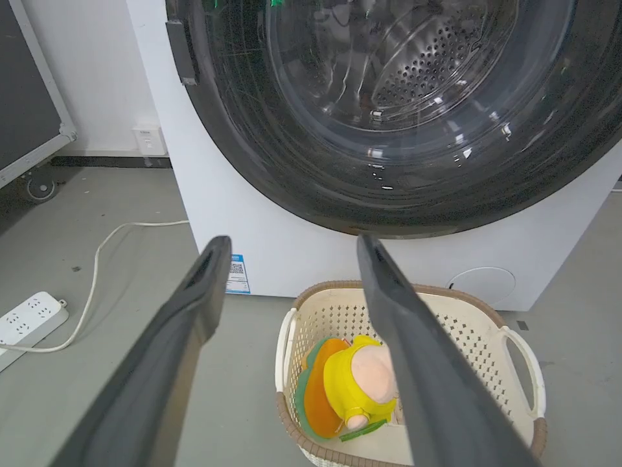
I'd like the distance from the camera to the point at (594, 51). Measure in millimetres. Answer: Roughly 291 millimetres from the viewpoint.
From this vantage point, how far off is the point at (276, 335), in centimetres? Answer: 59.0 centimetres.
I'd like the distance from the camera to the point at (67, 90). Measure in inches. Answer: The depth is 36.9 inches.
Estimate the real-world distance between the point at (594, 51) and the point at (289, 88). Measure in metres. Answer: They're about 0.314 metres apart.
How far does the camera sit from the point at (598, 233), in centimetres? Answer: It's about 79.0 centimetres away.
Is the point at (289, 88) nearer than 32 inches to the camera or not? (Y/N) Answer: Y
